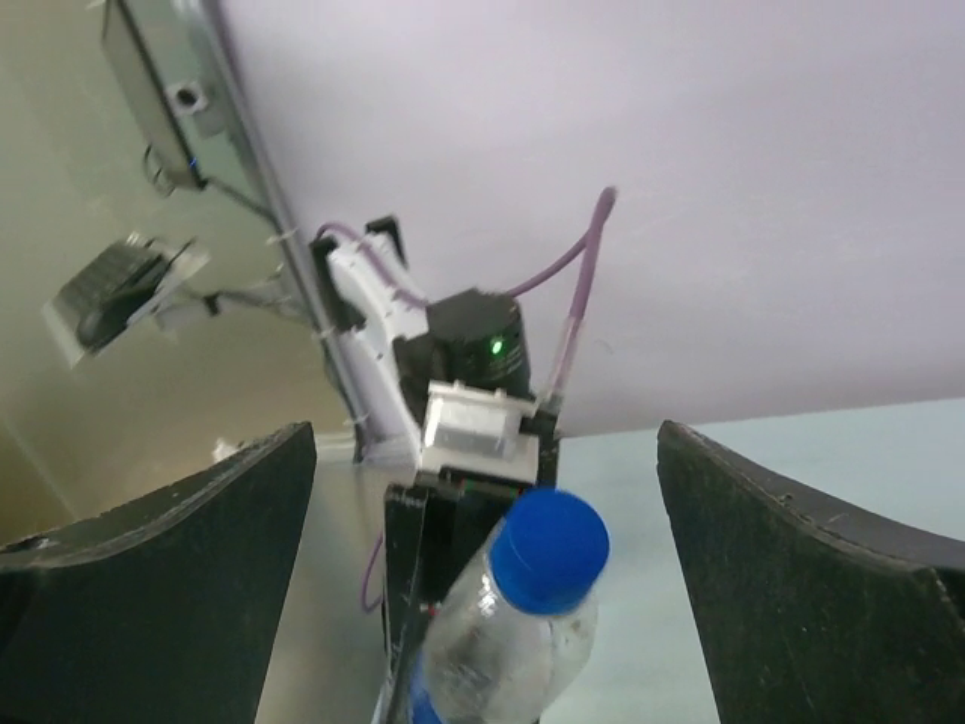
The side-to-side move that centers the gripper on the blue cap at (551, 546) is 2 centimetres right.
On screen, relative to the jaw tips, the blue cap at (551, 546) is lower.
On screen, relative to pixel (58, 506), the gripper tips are higher.
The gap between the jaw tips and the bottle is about 8 centimetres.
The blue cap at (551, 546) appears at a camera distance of 16 centimetres.
